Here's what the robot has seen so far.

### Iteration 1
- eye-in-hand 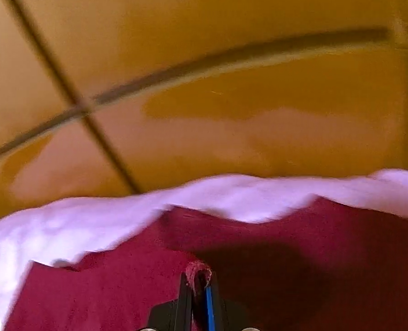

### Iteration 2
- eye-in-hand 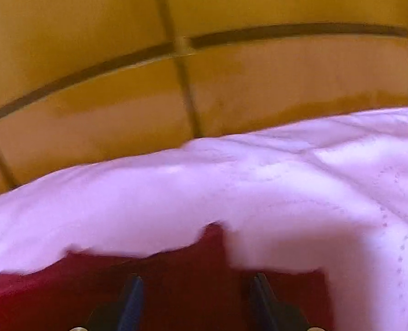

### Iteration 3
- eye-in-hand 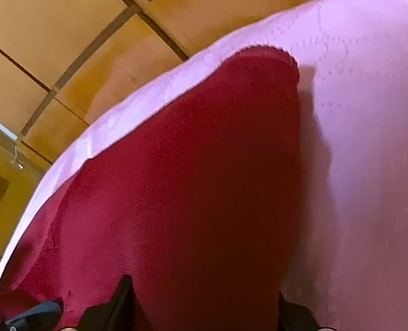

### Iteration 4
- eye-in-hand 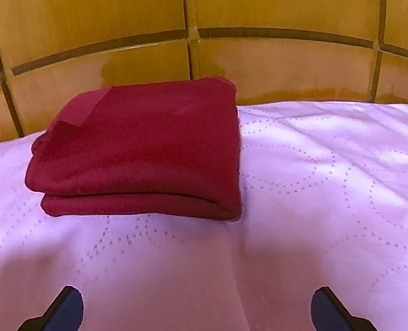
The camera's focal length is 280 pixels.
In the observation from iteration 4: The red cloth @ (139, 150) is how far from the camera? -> It's 27.4 cm away.
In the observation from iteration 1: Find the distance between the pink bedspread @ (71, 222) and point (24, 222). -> Just about 18.2 cm.
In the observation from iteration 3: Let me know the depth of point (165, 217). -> Somewhere near 12.6 cm.
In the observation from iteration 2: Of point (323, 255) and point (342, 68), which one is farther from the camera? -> My answer is point (342, 68).
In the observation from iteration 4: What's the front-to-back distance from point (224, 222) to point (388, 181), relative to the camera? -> 4.6 cm more distance.
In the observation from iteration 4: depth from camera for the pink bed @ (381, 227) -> That's 22.7 cm.
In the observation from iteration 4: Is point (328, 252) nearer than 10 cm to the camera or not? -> nope
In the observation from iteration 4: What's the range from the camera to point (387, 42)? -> It's roughly 47.1 cm from the lens.
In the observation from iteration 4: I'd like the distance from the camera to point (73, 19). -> The depth is 42.7 cm.
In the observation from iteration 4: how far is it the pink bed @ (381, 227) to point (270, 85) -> Roughly 37.1 cm.
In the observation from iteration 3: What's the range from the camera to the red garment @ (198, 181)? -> I'd say 13.4 cm.
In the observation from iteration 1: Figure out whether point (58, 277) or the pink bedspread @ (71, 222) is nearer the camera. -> Looks like point (58, 277).
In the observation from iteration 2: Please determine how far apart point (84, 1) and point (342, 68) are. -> ~38.1 cm
